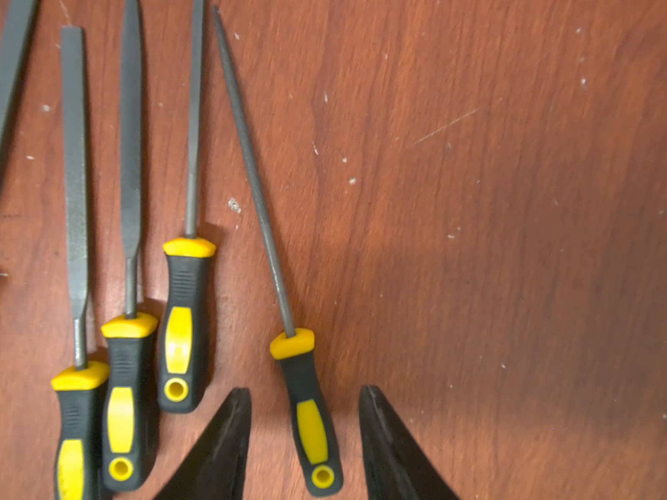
- I want to know how far point 497,284 is from the camera.
- That's 12.5 centimetres.
- 6 centimetres: is point 244,181 farther than that from the camera?
- yes
- Report the depth value at point 183,56.
- Depth: 9.7 centimetres.
- Looking at this photo, what's the depth of point 402,43?
- About 10.9 centimetres.
- Quick check: how far is point 61,231 from point 183,56?
- ~7.6 centimetres
